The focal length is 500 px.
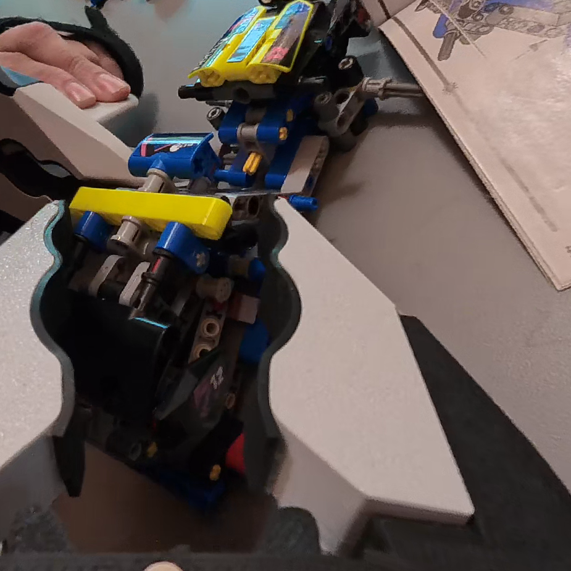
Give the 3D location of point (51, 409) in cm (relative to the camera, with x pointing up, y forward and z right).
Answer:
(-1.8, 6.8, -3.5)

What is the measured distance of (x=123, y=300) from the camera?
12.2 cm

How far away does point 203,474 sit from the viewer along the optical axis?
14.0cm

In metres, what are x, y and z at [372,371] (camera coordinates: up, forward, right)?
(-0.013, 0.087, 0.012)

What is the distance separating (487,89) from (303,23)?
0.059m

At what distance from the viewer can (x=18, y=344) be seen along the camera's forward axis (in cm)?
7.6

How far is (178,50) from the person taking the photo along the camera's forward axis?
11.76 inches

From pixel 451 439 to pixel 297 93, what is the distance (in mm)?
123

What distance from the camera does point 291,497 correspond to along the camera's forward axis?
0.076 m

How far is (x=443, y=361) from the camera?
0.092 metres

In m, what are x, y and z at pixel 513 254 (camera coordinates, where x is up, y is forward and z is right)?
(0.009, 0.147, 0.055)

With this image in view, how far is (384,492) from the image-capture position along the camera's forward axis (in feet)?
0.229

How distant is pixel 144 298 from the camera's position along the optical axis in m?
0.121

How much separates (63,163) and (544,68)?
0.151m

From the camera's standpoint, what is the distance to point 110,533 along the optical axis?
6.53 inches
